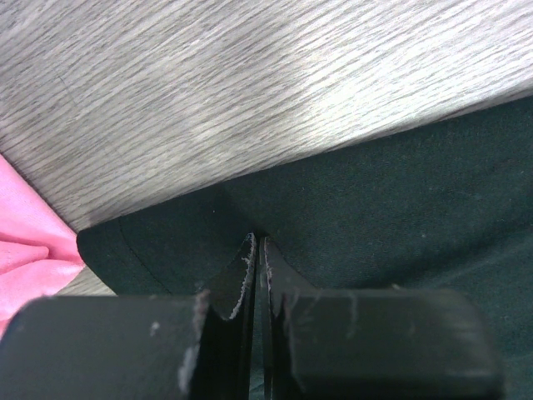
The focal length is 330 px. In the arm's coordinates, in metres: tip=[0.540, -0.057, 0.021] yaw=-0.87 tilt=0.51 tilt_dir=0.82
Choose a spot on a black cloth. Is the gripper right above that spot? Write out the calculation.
Black cloth: at (426, 206)
Going straight down, the gripper lands at: (259, 241)
Gap right in the image ≈ 0.071 m
Gap up in the image ≈ 0.020 m
Image right, in the arm's axes = (cos(yaw), sin(yaw)) = (cos(-0.87), sin(-0.87)) = (0.645, -0.764)
Image up, in the arm's axes = (-sin(yaw), cos(yaw)) = (0.764, 0.645)
Move = gap right * image right + gap up * image up = 0.071 * (0.645, -0.764) + 0.020 * (0.764, 0.645) = (0.061, -0.041) m
New position = tip + move = (0.540, -0.057) + (0.061, -0.041) = (0.601, -0.098) m
Distance to move = sqrt(0.061^2 + (-0.041)^2) = 0.073 m
Lined up (within 0.02 m)? 0.073 >= 0.02, so no
